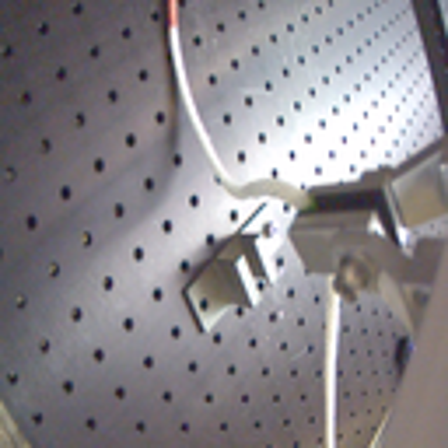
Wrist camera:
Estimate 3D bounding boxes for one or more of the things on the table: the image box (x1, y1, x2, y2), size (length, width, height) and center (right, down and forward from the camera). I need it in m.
1. metal bracket: [186, 206, 280, 332], [0.089, 0.045, 0.028], [0.018, 0.029, 0.271] m

